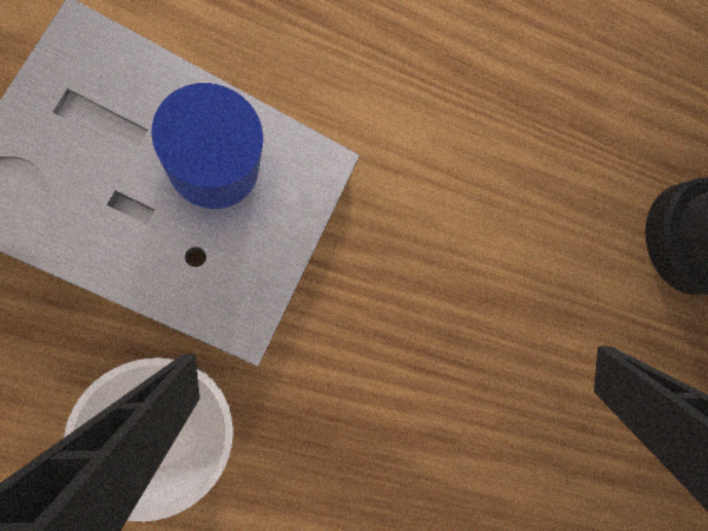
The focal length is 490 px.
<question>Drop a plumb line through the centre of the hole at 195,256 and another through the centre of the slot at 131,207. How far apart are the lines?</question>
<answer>4 cm.</answer>
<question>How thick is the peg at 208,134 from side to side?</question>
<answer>5 cm.</answer>
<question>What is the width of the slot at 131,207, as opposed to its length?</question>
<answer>1 cm.</answer>
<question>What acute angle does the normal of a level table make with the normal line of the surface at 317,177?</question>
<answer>0°.</answer>
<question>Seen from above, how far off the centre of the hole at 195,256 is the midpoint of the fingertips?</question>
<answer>8 cm.</answer>
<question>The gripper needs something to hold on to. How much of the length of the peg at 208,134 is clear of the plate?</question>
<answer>5 cm.</answer>
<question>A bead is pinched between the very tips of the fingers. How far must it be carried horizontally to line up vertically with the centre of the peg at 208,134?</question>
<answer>12 cm.</answer>
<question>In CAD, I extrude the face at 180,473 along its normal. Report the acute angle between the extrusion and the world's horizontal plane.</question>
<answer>44°.</answer>
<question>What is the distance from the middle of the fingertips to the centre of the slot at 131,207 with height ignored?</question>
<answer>12 cm.</answer>
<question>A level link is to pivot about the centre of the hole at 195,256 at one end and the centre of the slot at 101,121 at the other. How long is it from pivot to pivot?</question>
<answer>9 cm.</answer>
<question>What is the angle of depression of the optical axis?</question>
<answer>76°.</answer>
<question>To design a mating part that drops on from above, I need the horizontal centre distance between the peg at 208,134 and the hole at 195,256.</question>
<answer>5 cm.</answer>
